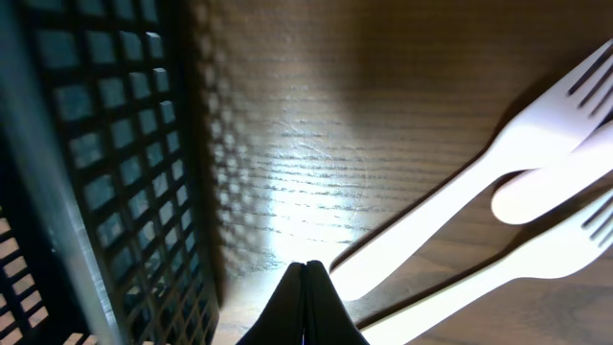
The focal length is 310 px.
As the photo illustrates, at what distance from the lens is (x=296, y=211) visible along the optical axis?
161 millimetres

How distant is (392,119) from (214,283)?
13.6 cm

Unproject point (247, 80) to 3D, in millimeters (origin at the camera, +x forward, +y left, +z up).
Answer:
(139, 25, 41)

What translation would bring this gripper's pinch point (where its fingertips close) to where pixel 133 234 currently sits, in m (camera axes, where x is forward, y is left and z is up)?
(0.015, 0.060, 0.012)

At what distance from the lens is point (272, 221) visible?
0.543ft

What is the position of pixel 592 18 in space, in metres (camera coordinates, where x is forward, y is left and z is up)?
(0.114, -0.107, 0.056)

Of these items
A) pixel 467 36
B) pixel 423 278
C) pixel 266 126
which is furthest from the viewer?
pixel 423 278

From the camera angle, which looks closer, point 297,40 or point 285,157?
point 297,40

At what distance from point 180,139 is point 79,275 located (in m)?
0.068

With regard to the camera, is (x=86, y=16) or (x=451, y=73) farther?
(x=451, y=73)

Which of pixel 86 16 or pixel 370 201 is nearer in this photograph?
pixel 86 16

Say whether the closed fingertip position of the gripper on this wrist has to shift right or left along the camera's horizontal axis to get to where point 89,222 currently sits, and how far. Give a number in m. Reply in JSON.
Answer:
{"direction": "left", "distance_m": 0.062}

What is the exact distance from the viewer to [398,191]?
0.150m

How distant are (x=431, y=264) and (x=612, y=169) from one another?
0.088 metres

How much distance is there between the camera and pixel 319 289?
0.076m

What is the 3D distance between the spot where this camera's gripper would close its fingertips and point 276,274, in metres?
0.089

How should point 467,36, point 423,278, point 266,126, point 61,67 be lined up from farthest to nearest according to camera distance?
point 423,278 > point 266,126 > point 467,36 > point 61,67

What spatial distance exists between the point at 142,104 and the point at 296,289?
8.8 centimetres

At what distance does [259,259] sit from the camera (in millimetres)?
176

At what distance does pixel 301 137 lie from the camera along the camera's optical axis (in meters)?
0.146

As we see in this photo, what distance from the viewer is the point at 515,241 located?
0.151 meters

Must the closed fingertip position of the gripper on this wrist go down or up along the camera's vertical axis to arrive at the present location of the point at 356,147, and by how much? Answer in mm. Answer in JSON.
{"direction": "up", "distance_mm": 46}

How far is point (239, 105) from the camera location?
0.474 feet

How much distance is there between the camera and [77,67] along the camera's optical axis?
0.282ft

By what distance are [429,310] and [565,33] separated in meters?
0.144

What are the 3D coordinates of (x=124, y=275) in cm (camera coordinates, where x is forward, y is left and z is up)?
(10.6, 6.1, -3.6)

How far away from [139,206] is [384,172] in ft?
0.343
